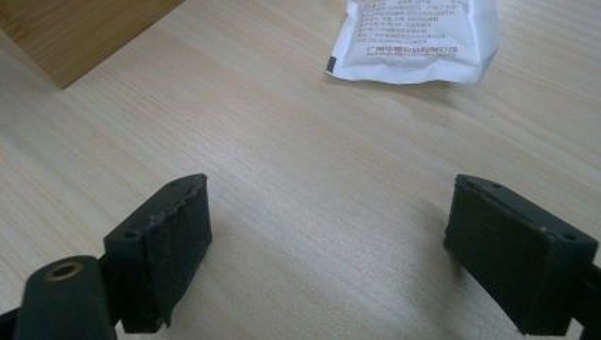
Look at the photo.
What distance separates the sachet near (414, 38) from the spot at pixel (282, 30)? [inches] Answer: roughly 2.5 inches
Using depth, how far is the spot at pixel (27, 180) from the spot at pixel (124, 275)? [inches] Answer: roughly 3.5 inches
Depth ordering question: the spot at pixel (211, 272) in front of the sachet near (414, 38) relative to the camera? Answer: yep
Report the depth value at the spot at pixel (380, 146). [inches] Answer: roughly 4.8 inches
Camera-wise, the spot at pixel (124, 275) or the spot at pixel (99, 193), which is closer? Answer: the spot at pixel (124, 275)
